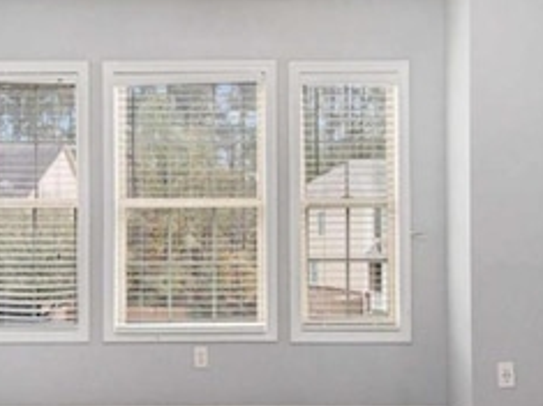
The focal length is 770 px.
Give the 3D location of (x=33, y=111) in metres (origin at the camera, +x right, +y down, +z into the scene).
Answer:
(-1.42, -0.54, 4.58)

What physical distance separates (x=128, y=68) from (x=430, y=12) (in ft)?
5.92

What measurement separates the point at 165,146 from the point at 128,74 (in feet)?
1.54

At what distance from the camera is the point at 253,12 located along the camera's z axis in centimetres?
460

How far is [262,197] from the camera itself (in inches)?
179

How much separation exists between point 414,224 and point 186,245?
1353mm

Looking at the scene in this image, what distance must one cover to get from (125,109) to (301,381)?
192cm

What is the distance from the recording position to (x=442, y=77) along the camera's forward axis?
462 centimetres

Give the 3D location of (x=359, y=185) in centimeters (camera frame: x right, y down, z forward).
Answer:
(52, -9, 459)

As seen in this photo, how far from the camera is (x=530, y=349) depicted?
13.2 ft

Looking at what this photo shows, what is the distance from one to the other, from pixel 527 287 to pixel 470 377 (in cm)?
56

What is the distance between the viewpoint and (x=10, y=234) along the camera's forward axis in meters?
4.51

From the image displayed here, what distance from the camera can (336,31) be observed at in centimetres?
461

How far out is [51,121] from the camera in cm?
458

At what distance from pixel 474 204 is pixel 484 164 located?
0.21 m

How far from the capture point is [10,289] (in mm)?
4478

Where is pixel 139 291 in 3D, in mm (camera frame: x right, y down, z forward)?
(-792, 536, 4534)

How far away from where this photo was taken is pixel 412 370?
447 cm
